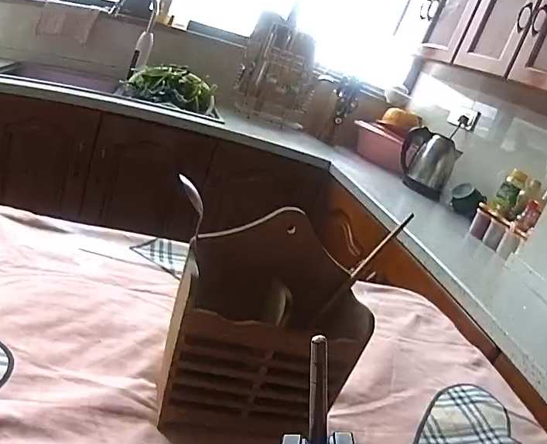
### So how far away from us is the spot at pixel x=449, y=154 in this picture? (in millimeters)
~1583 mm

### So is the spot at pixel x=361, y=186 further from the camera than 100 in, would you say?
no

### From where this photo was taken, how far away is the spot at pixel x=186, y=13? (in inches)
~71.1 in

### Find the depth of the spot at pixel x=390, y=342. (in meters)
~0.623 m

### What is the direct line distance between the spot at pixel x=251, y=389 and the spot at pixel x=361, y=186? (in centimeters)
~100.1 cm

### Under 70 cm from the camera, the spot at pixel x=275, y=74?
no

